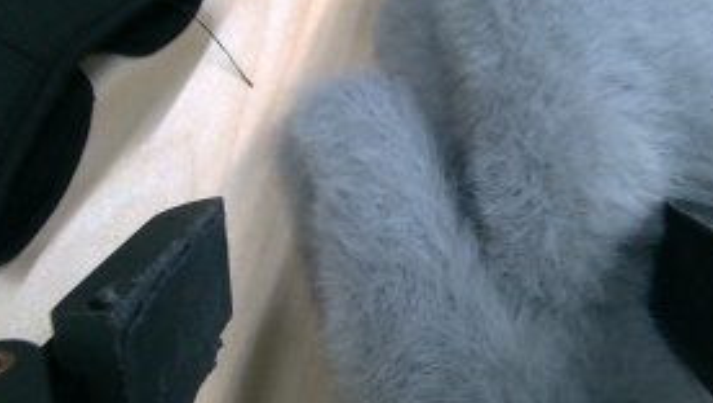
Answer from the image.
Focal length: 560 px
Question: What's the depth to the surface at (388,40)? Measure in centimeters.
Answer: 15.8 cm.

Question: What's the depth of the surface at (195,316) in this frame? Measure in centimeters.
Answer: Approximately 8.3 cm.

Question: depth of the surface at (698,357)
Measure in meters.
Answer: Depth: 0.083 m.

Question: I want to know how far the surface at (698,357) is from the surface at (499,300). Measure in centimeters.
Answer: 3.2 cm or so.

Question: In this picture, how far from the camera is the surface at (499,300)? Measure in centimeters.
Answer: I'd say 9.7 cm.

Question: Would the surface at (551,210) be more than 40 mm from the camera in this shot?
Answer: yes

